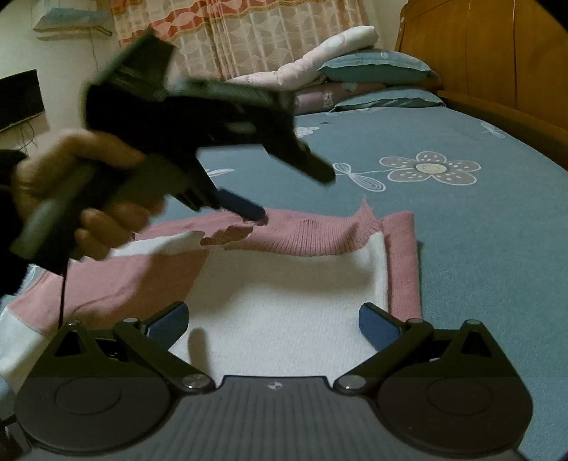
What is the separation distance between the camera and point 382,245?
164mm

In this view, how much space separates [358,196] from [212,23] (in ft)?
8.109

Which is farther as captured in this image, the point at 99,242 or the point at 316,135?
the point at 316,135

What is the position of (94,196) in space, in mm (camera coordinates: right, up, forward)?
(-108, 29, 129)

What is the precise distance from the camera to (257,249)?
0.676 ft

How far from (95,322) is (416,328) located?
0.207 m

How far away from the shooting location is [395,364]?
6.3cm

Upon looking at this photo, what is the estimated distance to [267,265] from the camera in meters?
0.189

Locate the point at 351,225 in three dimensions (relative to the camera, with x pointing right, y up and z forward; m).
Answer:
(0.060, 0.016, 0.203)

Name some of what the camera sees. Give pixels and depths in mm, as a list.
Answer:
- blue flowered bedsheet [462, 248]: 181 mm
- pink-and-white sweater [284, 284]: 171 mm

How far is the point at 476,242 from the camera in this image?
0.182 meters

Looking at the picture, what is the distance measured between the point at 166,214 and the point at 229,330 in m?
0.276

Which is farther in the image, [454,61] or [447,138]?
[454,61]

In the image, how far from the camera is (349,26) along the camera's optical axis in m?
1.570

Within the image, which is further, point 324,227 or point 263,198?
point 263,198

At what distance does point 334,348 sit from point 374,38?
39.67 inches

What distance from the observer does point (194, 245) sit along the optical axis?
229mm

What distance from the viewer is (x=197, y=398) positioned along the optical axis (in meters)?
0.050
